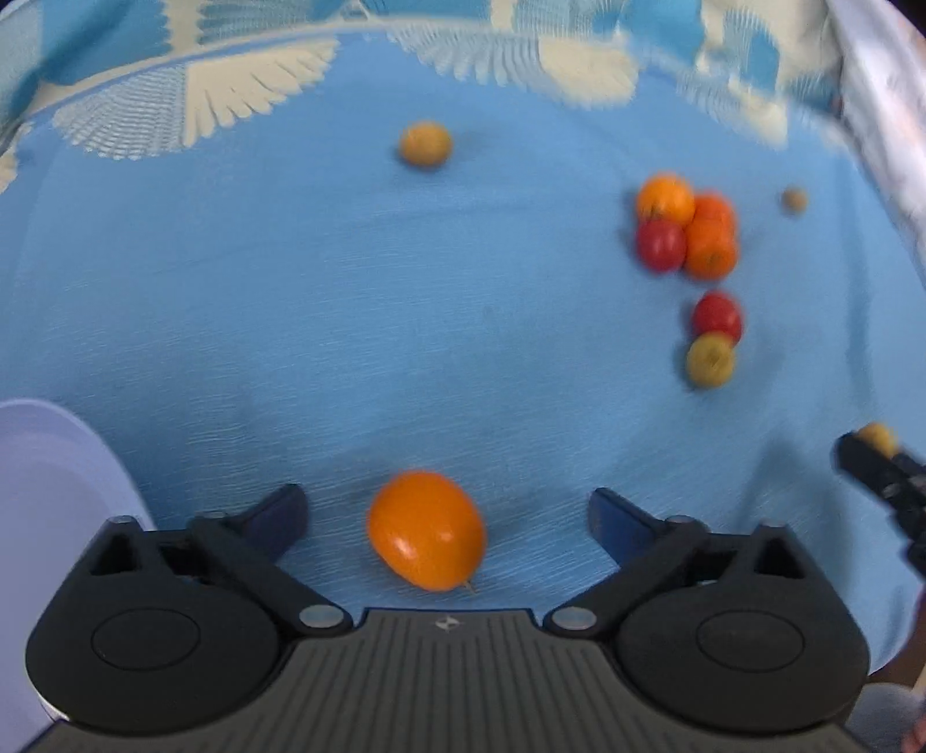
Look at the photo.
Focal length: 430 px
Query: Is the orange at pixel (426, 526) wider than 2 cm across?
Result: Yes
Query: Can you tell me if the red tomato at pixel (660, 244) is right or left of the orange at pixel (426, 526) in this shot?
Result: Right
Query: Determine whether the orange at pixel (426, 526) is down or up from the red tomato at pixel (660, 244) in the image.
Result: Down
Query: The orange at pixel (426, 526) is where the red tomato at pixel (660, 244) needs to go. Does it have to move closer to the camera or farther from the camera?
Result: Closer
